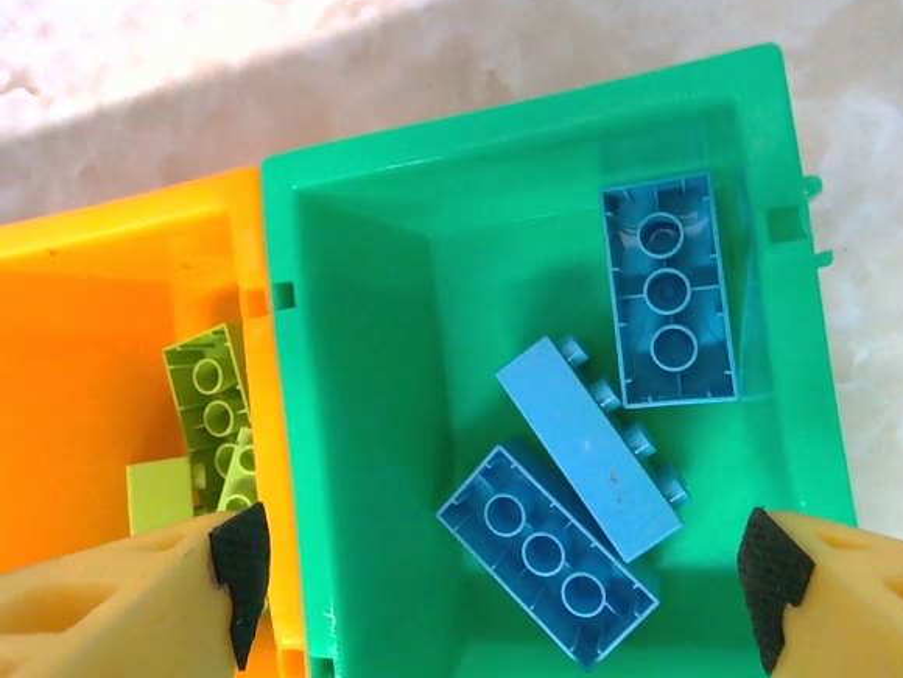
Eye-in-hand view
From the end effector fingertips to the green bin at (514,117) it is 0.086m.
